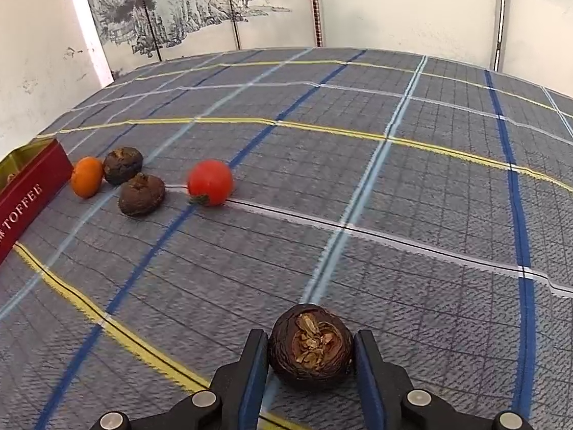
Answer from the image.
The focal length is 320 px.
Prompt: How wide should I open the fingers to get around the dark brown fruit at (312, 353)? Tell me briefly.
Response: I'd put it at 1.1 inches.

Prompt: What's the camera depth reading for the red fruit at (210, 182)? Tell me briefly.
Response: Somewhere near 7.3 inches.

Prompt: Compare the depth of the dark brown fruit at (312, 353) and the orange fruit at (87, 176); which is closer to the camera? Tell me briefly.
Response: The dark brown fruit is nearer the lens.

